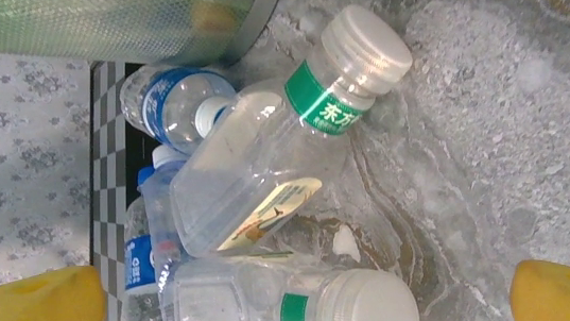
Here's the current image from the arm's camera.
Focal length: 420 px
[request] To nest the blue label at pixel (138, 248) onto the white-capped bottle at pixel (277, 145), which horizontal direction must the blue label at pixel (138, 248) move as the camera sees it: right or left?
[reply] right
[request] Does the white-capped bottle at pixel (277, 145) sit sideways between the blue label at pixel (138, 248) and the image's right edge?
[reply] yes
